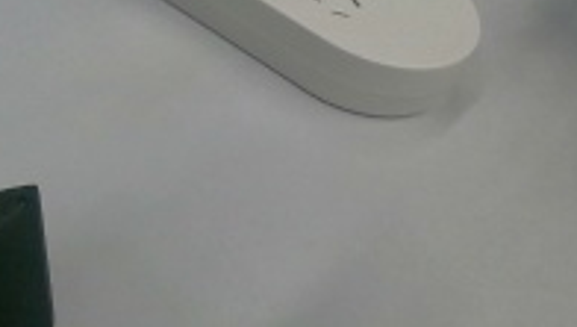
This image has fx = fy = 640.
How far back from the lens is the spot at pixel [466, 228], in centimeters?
~25.4 centimeters.

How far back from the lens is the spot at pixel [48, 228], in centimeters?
~21.1 centimeters.

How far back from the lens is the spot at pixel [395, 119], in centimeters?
~28.5 centimeters.

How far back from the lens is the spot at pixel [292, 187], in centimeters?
~24.6 centimeters.

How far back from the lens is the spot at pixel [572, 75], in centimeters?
~34.2 centimeters.

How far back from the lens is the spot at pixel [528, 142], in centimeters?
~29.7 centimeters.

